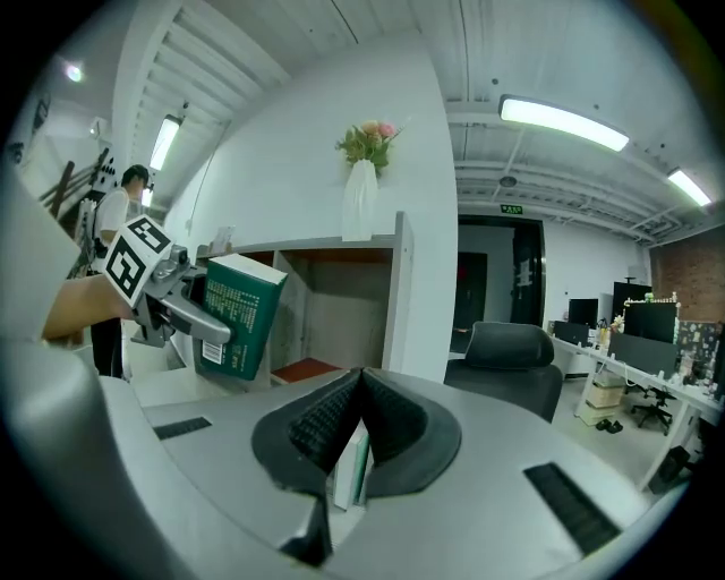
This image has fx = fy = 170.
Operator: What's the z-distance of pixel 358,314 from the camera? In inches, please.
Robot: 15.8 inches.
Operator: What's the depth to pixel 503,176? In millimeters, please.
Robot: 1455 millimeters.
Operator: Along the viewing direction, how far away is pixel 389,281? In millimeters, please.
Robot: 374 millimeters.
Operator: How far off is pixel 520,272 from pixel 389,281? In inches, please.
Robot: 141.9 inches.
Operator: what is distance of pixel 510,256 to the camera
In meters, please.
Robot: 2.731 meters.
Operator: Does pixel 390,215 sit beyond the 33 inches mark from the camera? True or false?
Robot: False.
